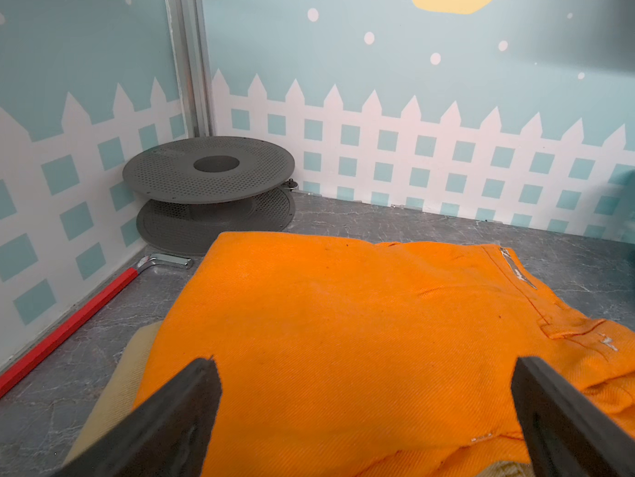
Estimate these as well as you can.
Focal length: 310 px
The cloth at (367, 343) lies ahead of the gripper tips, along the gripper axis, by 3 in.
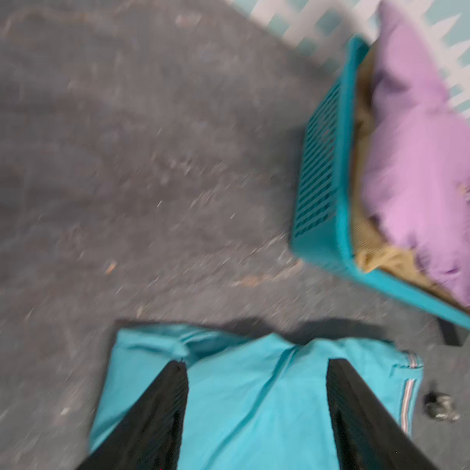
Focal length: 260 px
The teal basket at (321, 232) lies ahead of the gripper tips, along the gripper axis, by 6 in.
